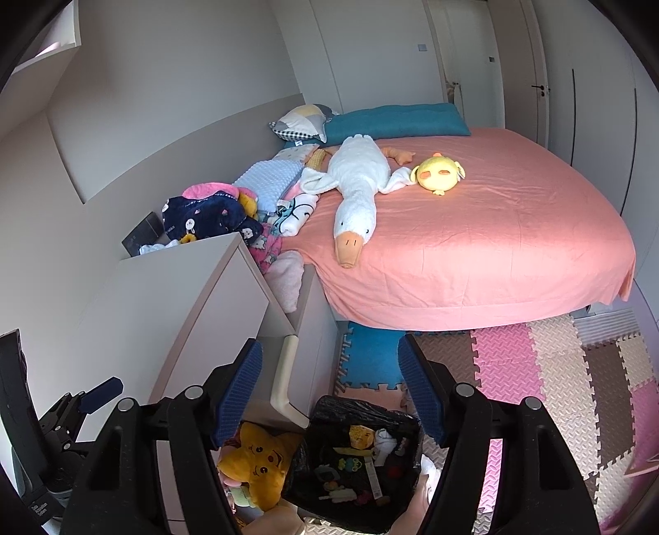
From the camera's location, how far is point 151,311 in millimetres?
337

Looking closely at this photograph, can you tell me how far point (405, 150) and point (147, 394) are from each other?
1.551 meters

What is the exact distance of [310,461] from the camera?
61.9 cm

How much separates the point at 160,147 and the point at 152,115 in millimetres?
148

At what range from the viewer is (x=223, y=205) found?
653 mm

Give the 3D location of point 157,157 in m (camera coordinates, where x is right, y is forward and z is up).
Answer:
(-0.637, 0.692, 0.443)

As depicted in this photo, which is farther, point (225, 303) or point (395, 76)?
point (395, 76)

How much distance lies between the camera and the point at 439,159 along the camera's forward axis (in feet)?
2.891

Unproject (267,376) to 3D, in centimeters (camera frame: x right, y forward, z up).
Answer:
(-15.3, 57.3, -24.1)

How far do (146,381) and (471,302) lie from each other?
94.1 centimetres

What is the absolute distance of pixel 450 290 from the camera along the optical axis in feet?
2.613

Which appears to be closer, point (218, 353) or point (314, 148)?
point (218, 353)

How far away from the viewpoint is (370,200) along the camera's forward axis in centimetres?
81.2

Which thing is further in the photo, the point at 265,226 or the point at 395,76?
the point at 395,76

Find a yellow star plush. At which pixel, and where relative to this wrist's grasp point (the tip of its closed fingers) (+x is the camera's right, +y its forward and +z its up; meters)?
(255, 456), offset (-0.252, 0.540, -0.563)

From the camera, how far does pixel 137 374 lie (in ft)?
0.810

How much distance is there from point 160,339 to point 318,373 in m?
0.586

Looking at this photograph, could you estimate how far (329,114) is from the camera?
1.757 m
